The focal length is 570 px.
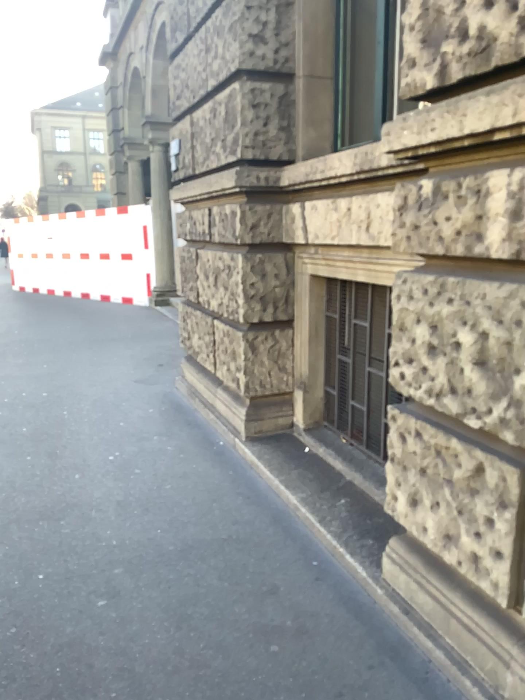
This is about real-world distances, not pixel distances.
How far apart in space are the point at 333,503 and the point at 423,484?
0.96 m

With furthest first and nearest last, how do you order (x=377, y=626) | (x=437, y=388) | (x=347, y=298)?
(x=347, y=298), (x=377, y=626), (x=437, y=388)

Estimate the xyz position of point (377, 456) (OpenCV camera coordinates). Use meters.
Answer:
(0.67, 0.66, 3.28)

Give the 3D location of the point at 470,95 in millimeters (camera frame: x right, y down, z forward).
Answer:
(588, -694, 1611)

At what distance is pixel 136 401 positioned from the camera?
195 inches

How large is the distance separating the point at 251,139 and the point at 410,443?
2.29 meters

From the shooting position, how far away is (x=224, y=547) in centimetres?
272

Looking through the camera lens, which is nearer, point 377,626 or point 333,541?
point 377,626

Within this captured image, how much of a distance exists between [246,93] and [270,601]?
289 centimetres

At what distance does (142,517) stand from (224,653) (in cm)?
114

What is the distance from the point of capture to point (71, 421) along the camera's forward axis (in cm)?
453

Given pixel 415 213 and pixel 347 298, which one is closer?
pixel 415 213

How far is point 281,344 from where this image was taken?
3793 mm

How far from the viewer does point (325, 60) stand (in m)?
3.54

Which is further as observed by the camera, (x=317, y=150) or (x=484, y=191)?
(x=317, y=150)

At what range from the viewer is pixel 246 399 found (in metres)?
3.90

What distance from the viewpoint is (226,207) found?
155 inches

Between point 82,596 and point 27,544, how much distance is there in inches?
23.0

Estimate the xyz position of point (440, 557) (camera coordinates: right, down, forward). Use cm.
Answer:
(62, 75, 199)

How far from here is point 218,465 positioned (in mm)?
3672

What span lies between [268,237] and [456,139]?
2.10 metres

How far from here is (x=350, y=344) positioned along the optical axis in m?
3.40

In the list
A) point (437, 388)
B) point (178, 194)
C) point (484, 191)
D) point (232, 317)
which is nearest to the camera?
point (484, 191)
